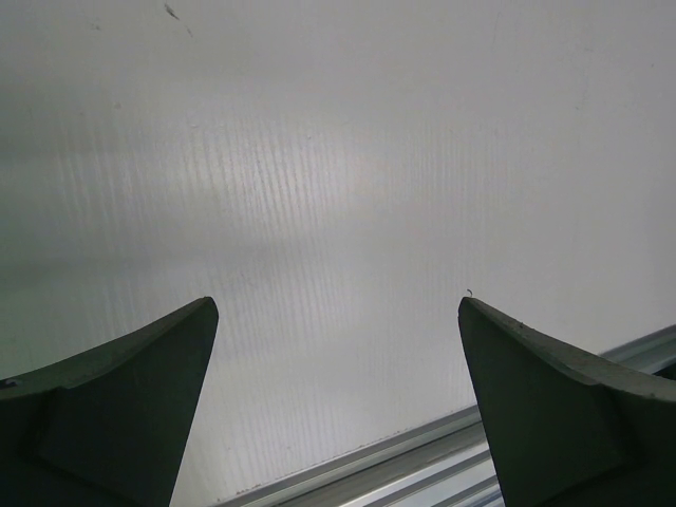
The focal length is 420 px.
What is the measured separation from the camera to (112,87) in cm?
18.8

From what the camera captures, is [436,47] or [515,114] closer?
[436,47]

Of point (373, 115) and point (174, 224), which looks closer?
point (174, 224)

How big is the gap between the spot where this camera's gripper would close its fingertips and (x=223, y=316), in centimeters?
10.4

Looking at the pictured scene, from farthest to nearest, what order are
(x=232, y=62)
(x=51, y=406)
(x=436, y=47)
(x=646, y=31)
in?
(x=646, y=31) > (x=436, y=47) > (x=232, y=62) > (x=51, y=406)

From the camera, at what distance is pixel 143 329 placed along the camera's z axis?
11.2 cm

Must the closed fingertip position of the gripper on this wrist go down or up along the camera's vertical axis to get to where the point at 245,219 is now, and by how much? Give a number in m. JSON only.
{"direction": "up", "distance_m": 0.039}

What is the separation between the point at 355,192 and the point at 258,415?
0.148m

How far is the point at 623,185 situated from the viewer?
0.363 m

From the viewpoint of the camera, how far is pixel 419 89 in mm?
256

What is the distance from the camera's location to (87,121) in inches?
7.35

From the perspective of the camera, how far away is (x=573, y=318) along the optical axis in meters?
0.368

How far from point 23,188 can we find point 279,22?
146 mm

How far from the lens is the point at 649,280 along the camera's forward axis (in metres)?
0.410

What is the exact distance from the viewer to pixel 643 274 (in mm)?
404

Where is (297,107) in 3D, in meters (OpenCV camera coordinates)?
(-0.024, -0.084, 0.226)

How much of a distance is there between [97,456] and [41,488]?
0.038 feet

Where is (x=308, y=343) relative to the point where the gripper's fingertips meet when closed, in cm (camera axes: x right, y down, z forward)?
(-1.8, 3.5, 10.8)

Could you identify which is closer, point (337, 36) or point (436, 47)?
point (337, 36)

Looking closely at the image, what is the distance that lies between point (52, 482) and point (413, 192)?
23.7 cm

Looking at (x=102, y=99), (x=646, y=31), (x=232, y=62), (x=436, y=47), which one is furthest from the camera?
(x=646, y=31)

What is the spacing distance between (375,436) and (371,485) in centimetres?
3.9

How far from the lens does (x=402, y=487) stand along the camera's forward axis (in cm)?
31.5

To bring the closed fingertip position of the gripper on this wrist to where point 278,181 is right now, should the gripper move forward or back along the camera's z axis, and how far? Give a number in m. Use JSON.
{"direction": "forward", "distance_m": 0.080}

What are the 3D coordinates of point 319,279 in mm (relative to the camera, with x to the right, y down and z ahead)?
(-13, 12, 252)

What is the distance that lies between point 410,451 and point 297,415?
105mm

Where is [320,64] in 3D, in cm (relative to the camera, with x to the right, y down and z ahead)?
(-1.1, -10.7, 22.7)
